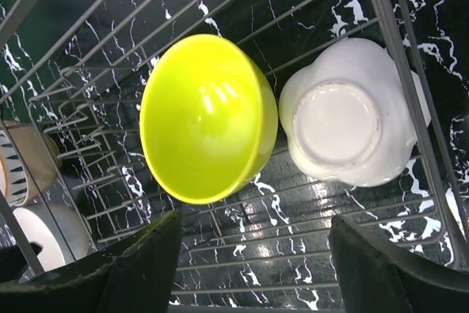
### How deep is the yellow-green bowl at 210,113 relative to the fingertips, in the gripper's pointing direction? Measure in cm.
about 11.8 cm

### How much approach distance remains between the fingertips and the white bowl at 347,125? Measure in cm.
about 6.0 cm

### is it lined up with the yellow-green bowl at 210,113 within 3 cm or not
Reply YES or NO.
NO

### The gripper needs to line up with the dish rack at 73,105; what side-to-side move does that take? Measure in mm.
left: 230 mm

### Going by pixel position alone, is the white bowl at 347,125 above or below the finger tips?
above

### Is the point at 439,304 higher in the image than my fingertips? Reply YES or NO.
NO

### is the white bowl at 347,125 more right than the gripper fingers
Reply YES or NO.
YES

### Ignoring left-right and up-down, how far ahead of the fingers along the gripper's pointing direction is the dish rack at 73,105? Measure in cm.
about 24.4 cm

